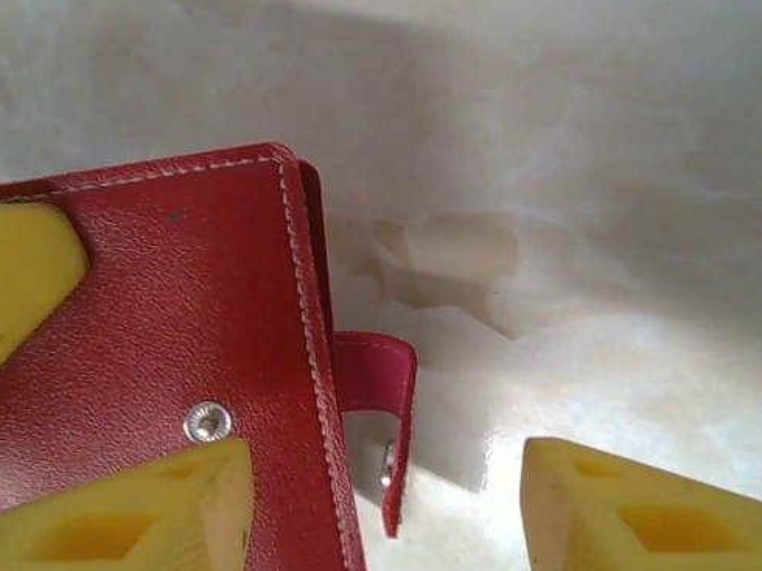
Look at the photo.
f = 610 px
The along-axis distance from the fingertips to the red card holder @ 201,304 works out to 1.3 in.
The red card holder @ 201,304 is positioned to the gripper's left.
